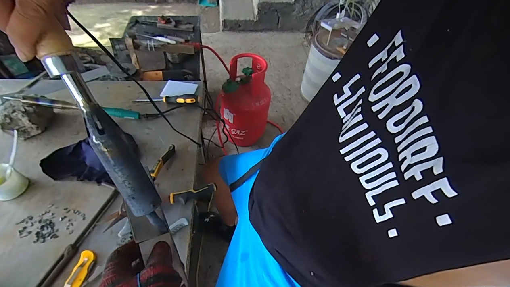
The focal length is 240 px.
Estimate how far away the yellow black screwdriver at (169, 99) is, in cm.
73.4
